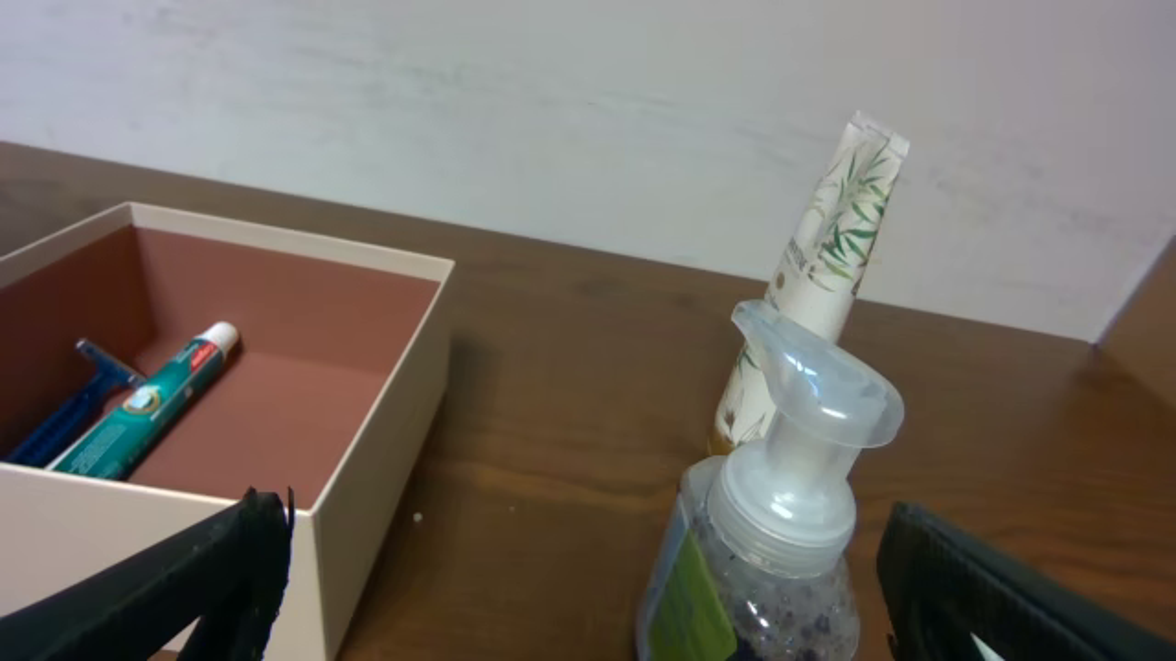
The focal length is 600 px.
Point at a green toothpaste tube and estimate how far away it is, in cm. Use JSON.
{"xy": [113, 447], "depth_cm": 28.0}
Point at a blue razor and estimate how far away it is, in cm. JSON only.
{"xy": [116, 377], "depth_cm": 32.2}
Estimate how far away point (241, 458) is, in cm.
30.8
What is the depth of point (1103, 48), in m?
0.50
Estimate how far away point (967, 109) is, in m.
0.53
